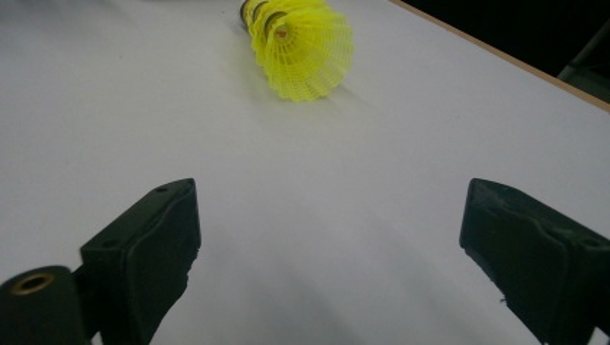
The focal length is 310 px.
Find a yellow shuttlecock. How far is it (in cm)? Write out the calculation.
Location: (299, 32)
Edge pixels: (253, 50), (353, 50)
Apparent size = 353 - 253 = 100 px
Actual size ≈ 7.4 cm
Depth = focal length * actual size / apparent size = 310 * 7.4 / 100 = 22.9 cm
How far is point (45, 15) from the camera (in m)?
0.24
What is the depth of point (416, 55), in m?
0.33
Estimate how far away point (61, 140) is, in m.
0.16
